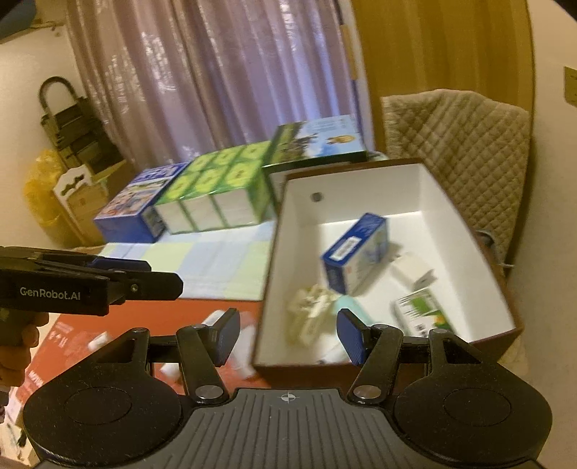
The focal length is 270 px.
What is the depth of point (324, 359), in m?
0.302
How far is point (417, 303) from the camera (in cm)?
30.8
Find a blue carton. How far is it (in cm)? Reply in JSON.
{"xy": [361, 248], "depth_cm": 36.0}
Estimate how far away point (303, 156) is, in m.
0.484
